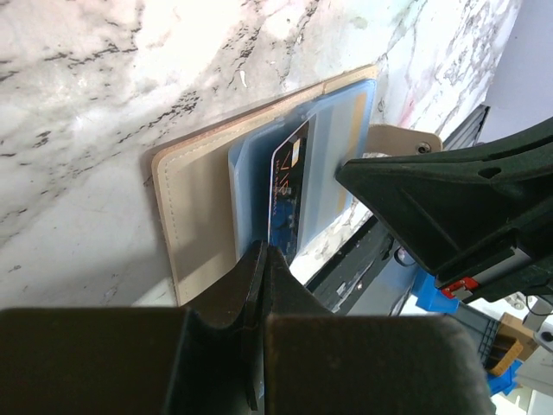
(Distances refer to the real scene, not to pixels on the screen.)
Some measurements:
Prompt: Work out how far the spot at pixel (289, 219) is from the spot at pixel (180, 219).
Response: 5.8 cm

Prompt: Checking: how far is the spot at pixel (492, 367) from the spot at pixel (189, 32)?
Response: 278.9 cm

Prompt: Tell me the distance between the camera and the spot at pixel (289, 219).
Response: 16.7 cm

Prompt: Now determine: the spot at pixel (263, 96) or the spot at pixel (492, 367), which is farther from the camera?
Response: the spot at pixel (492, 367)

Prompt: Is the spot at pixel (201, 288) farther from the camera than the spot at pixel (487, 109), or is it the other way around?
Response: the spot at pixel (487, 109)

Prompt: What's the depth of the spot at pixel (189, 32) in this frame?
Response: 10.2 cm

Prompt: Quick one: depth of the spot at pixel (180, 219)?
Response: 12.8 cm

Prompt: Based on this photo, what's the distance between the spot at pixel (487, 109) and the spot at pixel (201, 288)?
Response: 70.8 cm

